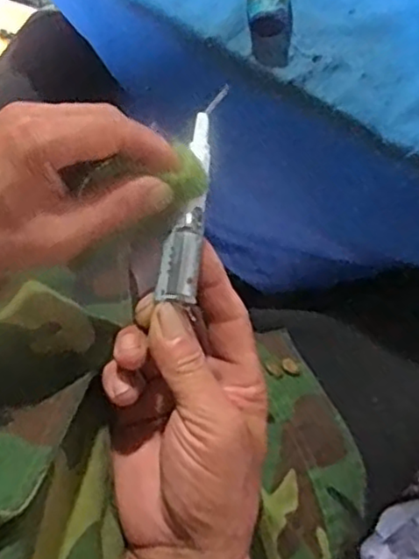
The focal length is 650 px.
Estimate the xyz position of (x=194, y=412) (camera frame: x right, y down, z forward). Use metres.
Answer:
(-0.009, 0.060, 0.331)

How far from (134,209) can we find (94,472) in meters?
0.138

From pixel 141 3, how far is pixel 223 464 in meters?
0.322

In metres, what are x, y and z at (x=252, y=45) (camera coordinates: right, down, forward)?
(0.032, -0.168, 0.456)

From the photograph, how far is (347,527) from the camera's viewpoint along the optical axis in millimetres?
509

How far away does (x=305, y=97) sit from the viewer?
0.467 m

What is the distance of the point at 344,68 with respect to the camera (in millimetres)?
465

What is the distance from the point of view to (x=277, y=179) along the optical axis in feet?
2.146

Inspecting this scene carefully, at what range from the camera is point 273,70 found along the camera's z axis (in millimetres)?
457

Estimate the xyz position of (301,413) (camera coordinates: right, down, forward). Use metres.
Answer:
(0.064, 0.092, 0.520)

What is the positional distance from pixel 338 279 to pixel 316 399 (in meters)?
0.235

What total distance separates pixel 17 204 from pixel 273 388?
0.285 m

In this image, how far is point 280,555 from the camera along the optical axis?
46.1 centimetres

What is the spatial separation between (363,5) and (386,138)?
0.353 ft

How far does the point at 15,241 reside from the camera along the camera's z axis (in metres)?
0.303

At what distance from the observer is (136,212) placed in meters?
0.328

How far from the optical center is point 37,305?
16.33 inches
